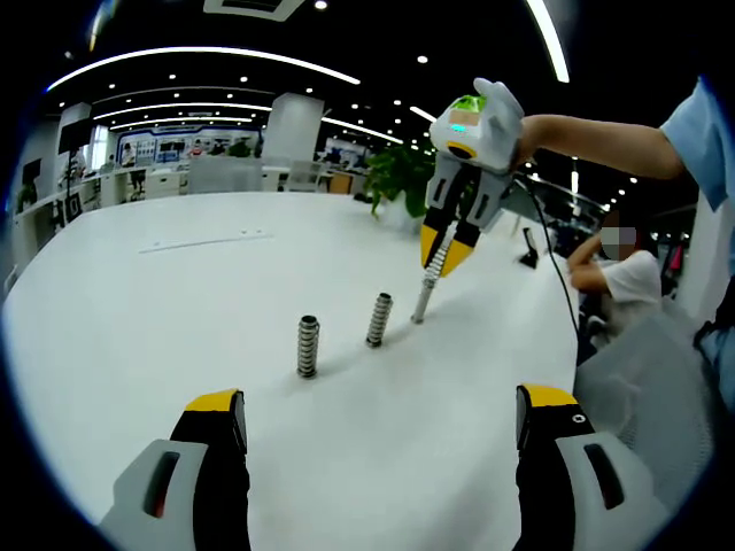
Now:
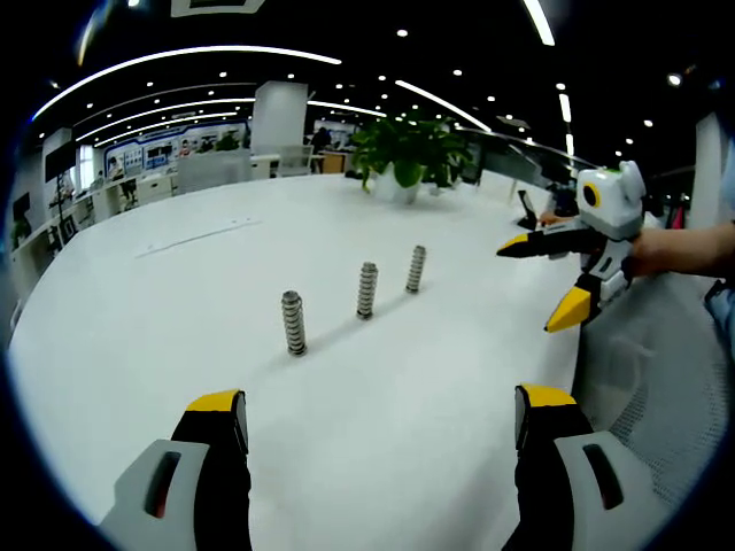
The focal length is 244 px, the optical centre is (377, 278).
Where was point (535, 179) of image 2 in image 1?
[538, 216]
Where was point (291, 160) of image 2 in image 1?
[300, 175]
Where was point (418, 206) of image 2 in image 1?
hidden
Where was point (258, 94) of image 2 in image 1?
[275, 104]
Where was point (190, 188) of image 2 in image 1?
[198, 190]
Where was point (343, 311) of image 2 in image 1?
[352, 337]
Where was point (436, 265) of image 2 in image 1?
[442, 298]
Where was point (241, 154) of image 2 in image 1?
[253, 162]
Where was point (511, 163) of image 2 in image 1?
[515, 198]
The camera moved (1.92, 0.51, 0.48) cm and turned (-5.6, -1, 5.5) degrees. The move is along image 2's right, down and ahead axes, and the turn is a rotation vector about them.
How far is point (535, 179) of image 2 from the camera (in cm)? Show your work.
Same point in image 1: (538, 216)
Lens distortion: too large to triangulate
Estimated depth ~ 418.6 cm
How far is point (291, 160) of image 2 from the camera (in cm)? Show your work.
Same point in image 1: (300, 175)
Lens distortion: too large to triangulate
Estimated depth ~ 268.3 cm
